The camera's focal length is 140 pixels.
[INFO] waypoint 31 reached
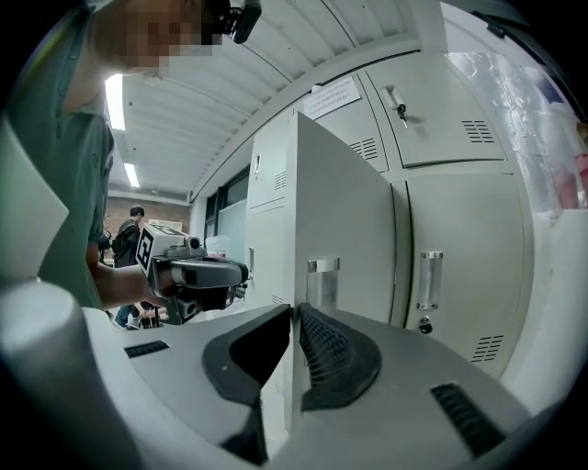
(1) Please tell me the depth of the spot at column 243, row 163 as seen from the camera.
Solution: Approximately 211.1cm.
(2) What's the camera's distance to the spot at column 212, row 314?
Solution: Approximately 134.7cm.
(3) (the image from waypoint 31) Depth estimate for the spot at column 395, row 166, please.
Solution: Approximately 24.2cm.
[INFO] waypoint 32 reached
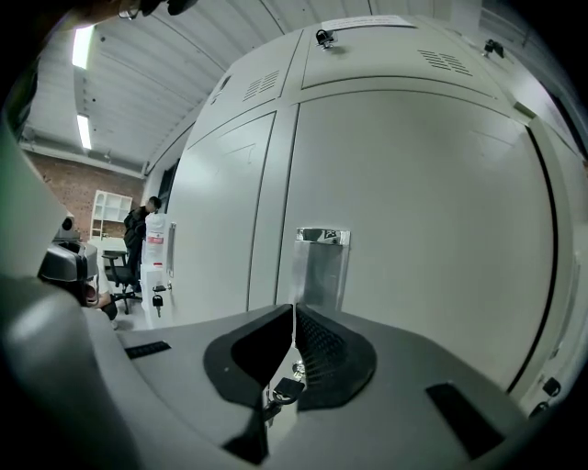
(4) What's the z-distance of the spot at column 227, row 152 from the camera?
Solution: Approximately 16.1cm.
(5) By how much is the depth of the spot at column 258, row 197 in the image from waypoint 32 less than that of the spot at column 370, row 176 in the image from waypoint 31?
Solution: 4.6cm.
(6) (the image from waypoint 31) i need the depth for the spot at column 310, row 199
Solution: Approximately 11.8cm.
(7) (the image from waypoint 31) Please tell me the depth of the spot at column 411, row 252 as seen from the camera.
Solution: Approximately 22.1cm.
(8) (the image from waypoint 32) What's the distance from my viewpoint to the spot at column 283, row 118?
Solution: Approximately 12.5cm.
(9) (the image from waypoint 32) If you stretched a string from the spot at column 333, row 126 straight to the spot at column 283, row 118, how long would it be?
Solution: Approximately 6.3cm.
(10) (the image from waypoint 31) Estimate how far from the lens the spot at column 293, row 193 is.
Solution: Approximately 11.5cm.
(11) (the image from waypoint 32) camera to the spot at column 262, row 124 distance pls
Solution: Approximately 13.8cm.
